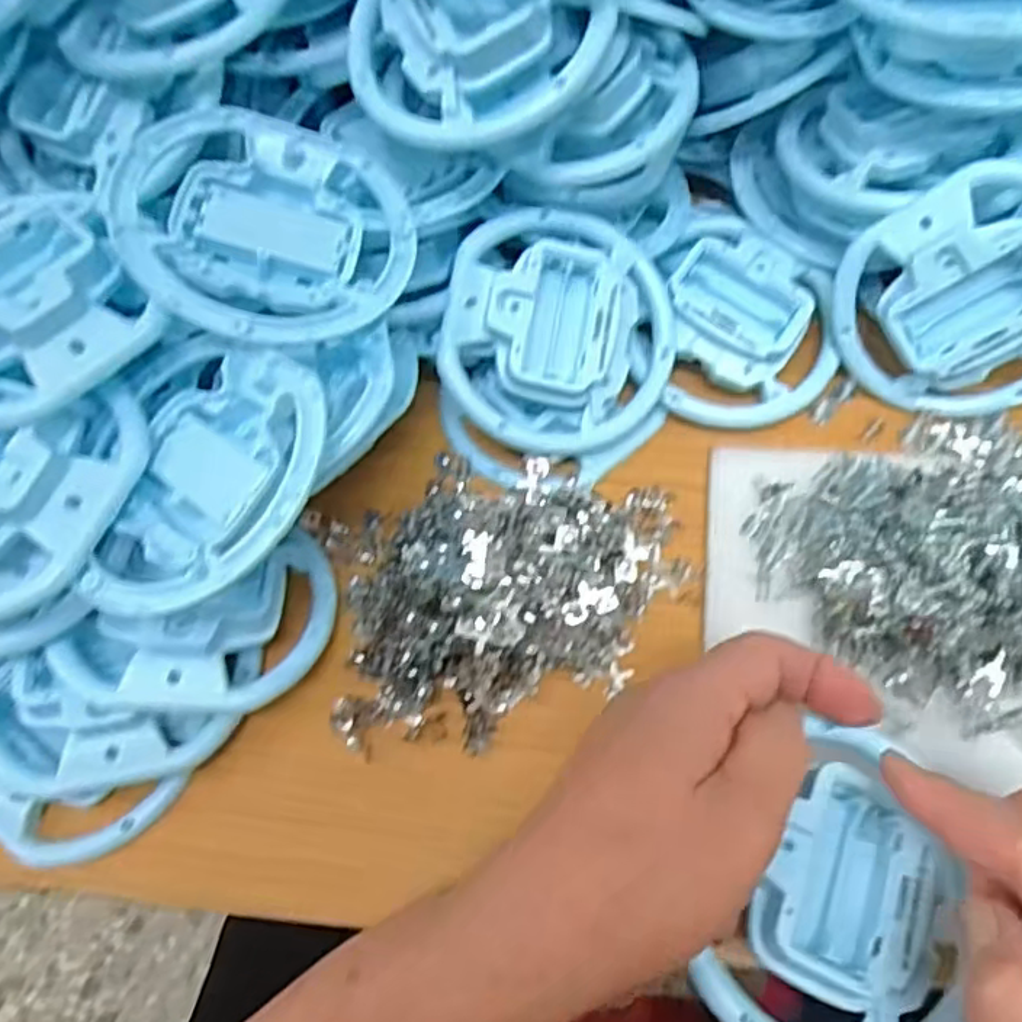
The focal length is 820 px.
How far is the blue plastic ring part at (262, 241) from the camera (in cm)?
31.2
